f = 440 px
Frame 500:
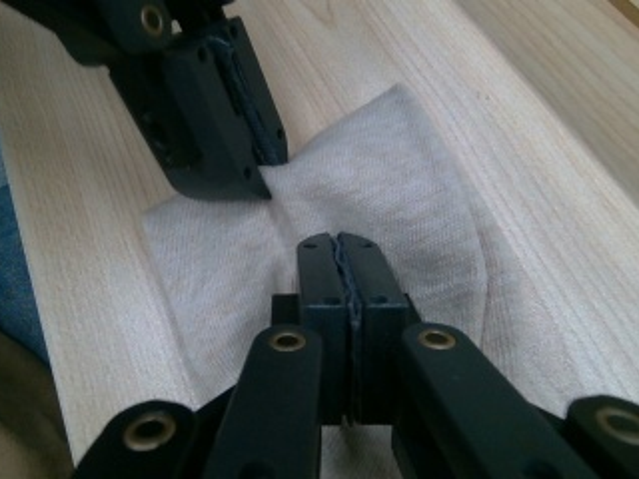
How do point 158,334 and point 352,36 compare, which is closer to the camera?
Point 158,334

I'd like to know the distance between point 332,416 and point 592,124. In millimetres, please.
125 millimeters

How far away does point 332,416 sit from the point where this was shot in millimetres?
70 millimeters

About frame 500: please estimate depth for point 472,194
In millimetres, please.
130 millimeters

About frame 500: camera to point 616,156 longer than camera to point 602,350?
Yes

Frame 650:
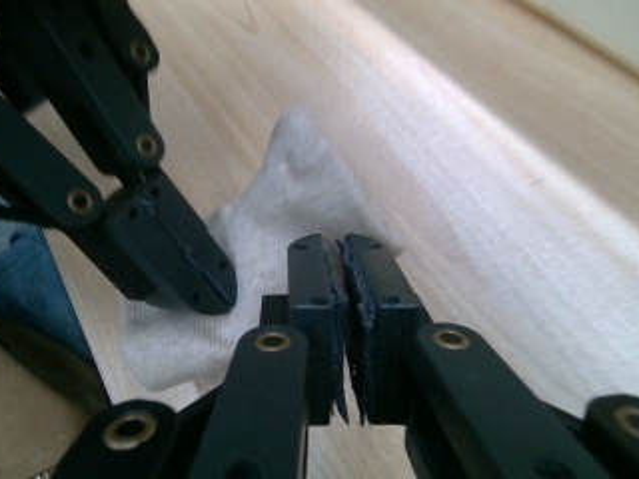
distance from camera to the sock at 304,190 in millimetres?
95 millimeters

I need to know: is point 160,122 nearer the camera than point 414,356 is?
No

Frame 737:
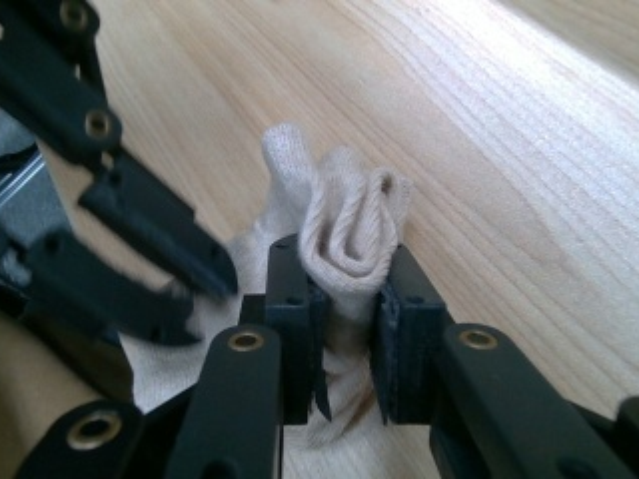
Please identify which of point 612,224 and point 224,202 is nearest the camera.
Point 612,224

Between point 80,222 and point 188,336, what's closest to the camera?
Point 188,336

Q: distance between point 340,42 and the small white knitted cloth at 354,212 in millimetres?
93 millimeters

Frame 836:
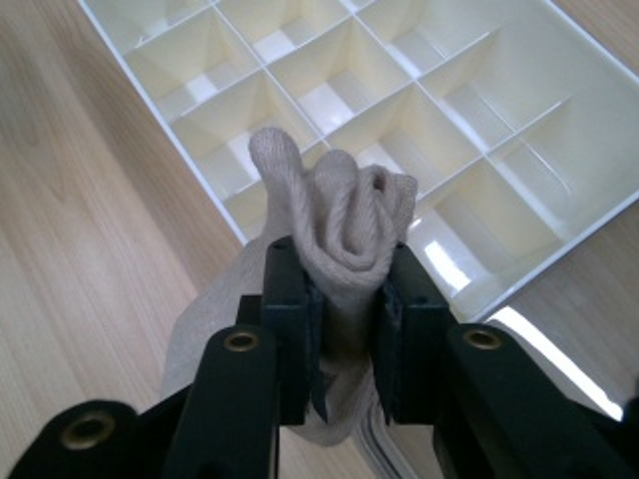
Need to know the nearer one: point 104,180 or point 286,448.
Point 286,448

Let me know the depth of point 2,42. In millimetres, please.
312 millimeters

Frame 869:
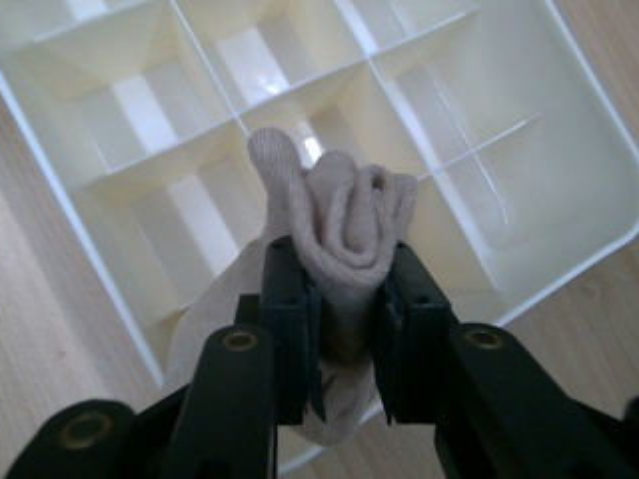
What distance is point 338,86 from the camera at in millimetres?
206 millimeters

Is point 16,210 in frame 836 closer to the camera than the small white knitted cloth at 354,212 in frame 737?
No

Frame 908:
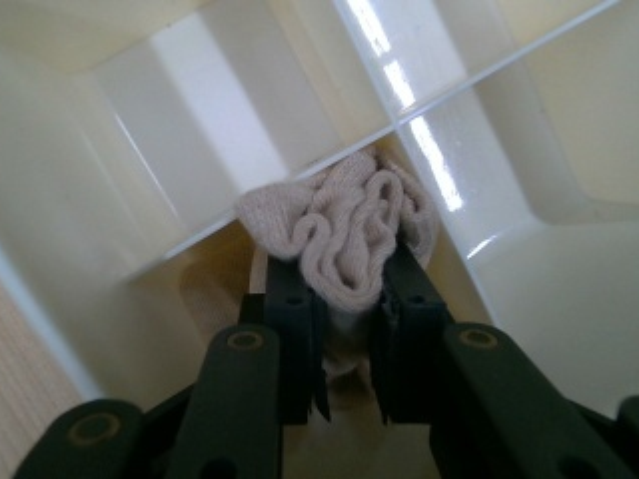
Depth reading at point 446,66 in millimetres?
137 millimeters

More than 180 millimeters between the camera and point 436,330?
No

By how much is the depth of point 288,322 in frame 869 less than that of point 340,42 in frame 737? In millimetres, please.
85 millimeters

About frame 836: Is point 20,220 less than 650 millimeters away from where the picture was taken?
Yes

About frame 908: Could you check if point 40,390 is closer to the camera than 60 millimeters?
No

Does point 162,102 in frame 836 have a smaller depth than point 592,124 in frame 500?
No

